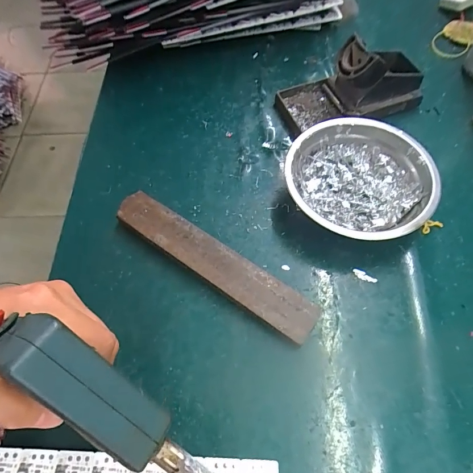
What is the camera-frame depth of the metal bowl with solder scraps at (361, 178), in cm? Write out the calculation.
Opposite edges: (284, 178), (440, 178)
Real size across the view ≈ 14.3 cm
Apparent size = 440 − 284 = 156 px
Focal length ≈ 320 px
Depth = focal length × real size / apparent size = 320 × 14.3 / 156 = 29.3 cm
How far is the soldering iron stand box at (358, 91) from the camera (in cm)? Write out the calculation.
Opposite edges: (275, 106), (422, 73)
Real size across the view ≈ 16.1 cm
Apparent size = √((422 − 275)² + (106 − 73)²) = 151 px
Depth = focal length × real size / apparent size = 320 × 16.1 / 151 = 34.1 cm
